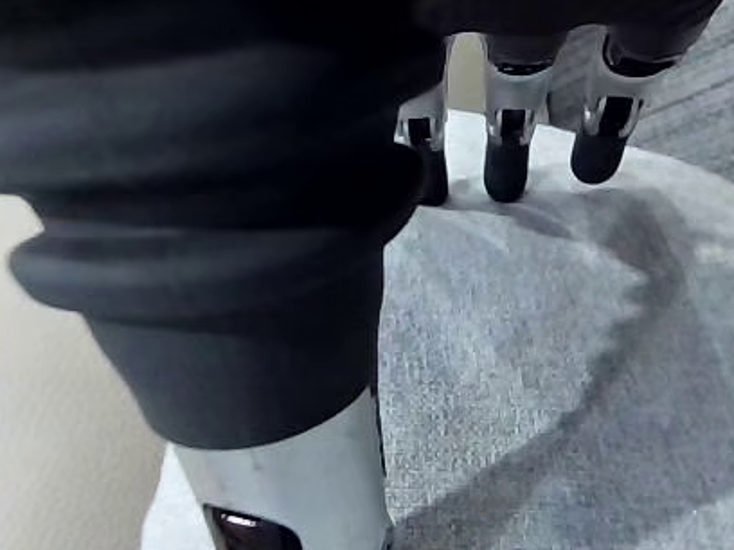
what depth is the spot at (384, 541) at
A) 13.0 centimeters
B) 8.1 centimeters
B) 8.1 centimeters
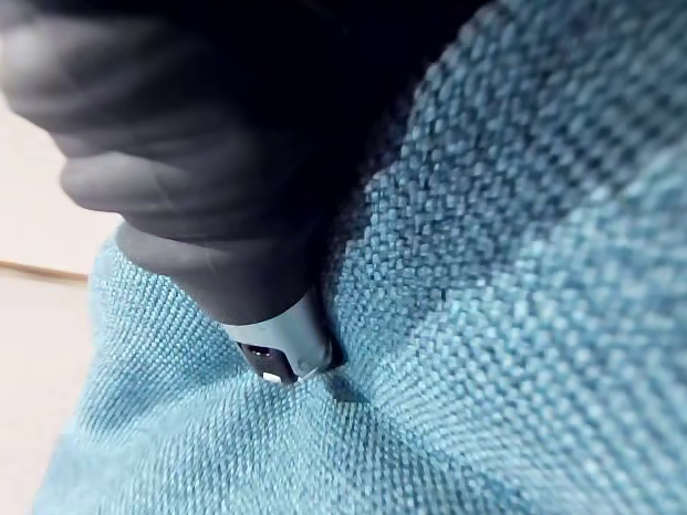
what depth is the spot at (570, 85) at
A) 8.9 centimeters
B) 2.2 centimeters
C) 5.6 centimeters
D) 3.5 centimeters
D) 3.5 centimeters
